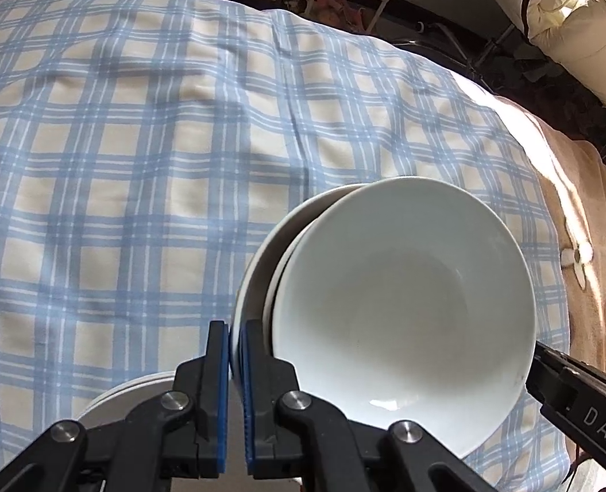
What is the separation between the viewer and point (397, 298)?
0.480 feet

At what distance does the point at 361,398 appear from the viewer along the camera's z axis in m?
0.133

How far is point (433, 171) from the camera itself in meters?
0.321

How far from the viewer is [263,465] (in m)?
0.067

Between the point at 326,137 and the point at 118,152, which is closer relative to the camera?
the point at 118,152

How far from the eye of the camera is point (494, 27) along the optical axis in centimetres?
113.8

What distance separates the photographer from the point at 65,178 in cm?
20.5

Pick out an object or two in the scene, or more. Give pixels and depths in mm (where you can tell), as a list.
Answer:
- blue checked sheet (72,188): 205 mm
- cream cushion (600,38)
- white bowl (406,315): 147 mm
- white plate (261,262): 124 mm

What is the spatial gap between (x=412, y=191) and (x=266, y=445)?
0.105m

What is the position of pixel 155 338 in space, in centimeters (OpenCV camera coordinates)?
(-8.8, 5.7, 19.7)

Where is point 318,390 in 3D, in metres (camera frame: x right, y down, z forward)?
(0.007, 0.053, 0.124)

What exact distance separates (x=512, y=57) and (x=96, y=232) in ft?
5.111

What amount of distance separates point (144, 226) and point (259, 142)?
105 mm

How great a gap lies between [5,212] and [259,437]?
227mm

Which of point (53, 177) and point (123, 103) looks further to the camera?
point (123, 103)

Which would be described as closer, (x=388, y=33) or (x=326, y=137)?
(x=326, y=137)

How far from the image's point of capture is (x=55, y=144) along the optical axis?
209 mm

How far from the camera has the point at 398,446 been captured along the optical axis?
0.217 ft
